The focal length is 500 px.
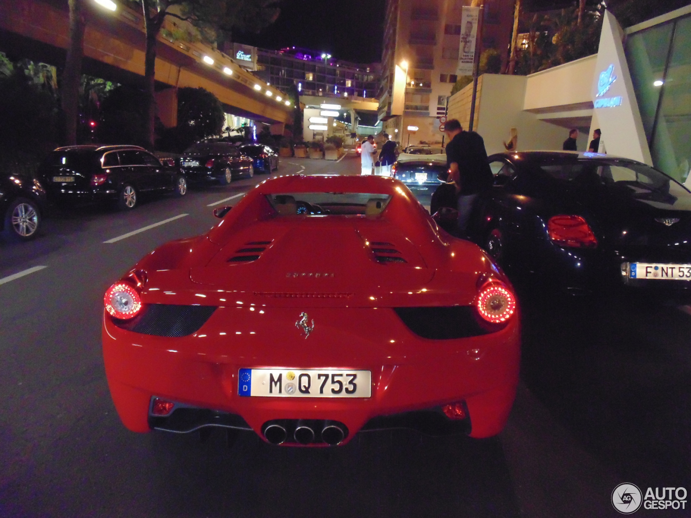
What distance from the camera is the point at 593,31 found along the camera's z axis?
57.9 ft

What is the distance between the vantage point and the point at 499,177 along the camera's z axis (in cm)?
604

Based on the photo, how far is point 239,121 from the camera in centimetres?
6312

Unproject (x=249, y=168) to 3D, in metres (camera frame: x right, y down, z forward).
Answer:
(-3.75, -3.52, 19.31)

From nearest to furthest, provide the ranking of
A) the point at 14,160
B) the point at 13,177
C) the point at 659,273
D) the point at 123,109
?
the point at 659,273, the point at 13,177, the point at 14,160, the point at 123,109

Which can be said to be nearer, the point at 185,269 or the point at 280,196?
the point at 185,269

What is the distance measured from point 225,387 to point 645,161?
41.2 ft

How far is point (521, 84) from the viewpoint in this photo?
75.2 feet

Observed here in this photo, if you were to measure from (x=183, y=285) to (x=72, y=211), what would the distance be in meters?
10.3

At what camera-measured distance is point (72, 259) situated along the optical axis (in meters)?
6.59

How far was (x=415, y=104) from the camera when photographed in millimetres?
62875

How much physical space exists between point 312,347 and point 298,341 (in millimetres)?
62

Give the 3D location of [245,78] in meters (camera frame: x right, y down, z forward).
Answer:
(-8.40, -15.22, 41.81)

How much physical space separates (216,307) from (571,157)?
185 inches

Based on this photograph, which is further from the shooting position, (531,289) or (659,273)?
(531,289)

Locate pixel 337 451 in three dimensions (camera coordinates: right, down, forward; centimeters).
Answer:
(-4, 99, 254)

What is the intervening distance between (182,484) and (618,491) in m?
1.99

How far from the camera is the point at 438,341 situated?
200cm

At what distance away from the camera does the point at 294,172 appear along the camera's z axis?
2498 centimetres

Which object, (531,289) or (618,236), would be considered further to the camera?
(531,289)

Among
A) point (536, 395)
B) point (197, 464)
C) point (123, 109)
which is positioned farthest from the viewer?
point (123, 109)

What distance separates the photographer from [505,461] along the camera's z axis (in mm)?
2482

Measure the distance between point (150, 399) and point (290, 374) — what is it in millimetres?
651
